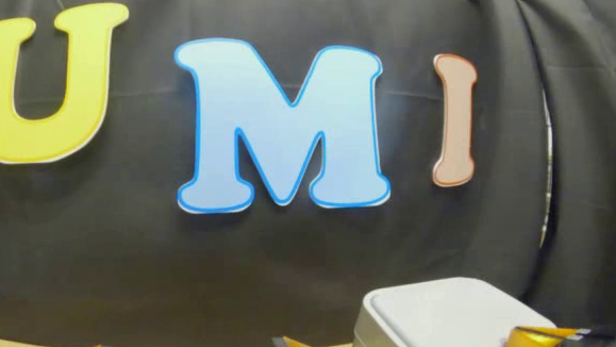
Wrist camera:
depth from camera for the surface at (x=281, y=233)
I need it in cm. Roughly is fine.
~61 centimeters.
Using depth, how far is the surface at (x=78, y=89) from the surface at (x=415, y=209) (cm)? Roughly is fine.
~71 centimeters.
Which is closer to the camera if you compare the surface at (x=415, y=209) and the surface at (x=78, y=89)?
The surface at (x=78, y=89).
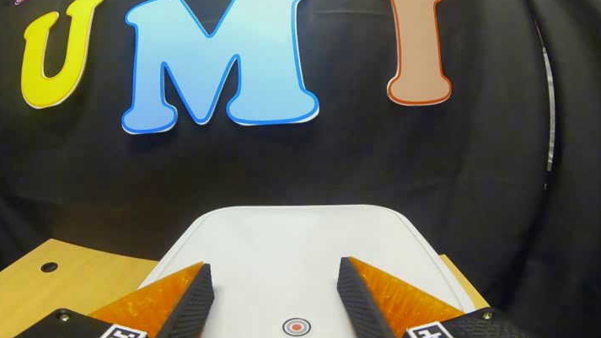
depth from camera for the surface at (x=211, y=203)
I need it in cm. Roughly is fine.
~47 centimeters.
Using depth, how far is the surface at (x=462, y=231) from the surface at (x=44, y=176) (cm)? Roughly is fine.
~102 centimeters.
